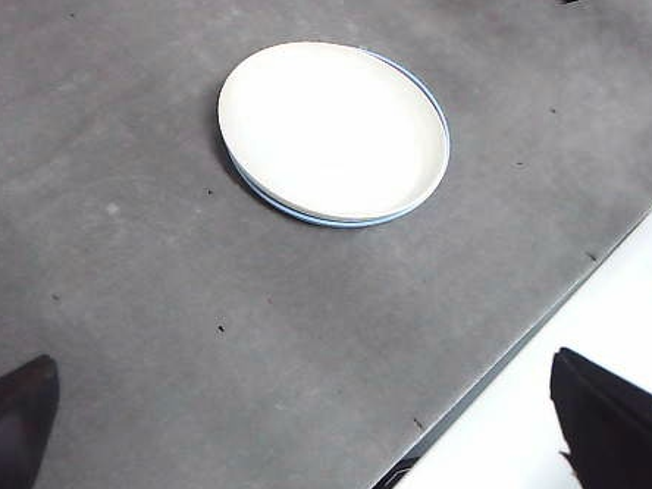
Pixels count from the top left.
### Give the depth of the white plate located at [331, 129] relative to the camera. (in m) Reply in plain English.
Seen from the camera, the white plate located at [331, 129] lies at a depth of 0.59 m.

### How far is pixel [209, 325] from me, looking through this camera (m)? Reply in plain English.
Along the camera's viewing axis, pixel [209, 325] is 0.50 m out.

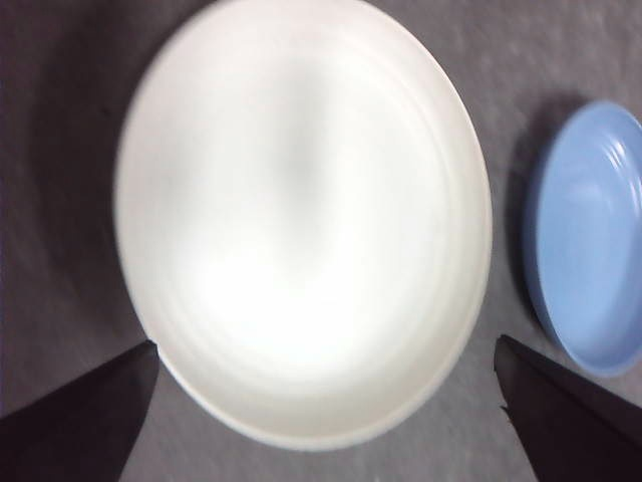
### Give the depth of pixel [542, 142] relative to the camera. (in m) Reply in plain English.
Seen from the camera, pixel [542, 142] lies at a depth of 0.34 m.

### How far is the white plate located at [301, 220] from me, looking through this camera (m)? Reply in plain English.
Along the camera's viewing axis, the white plate located at [301, 220] is 0.23 m out.

